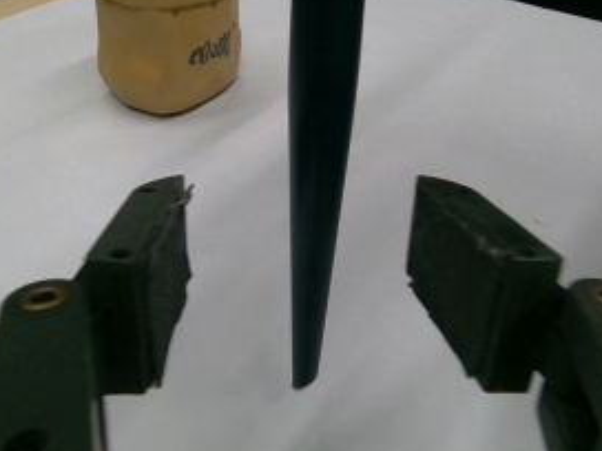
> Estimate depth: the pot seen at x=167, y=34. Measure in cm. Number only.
23.2
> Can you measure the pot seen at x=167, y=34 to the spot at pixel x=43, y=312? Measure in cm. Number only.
20.0
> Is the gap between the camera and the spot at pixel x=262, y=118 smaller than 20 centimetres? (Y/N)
N
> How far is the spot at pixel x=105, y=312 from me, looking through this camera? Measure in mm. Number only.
74
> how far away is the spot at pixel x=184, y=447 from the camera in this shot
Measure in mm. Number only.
144
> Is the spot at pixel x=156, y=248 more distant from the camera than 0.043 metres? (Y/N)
Y
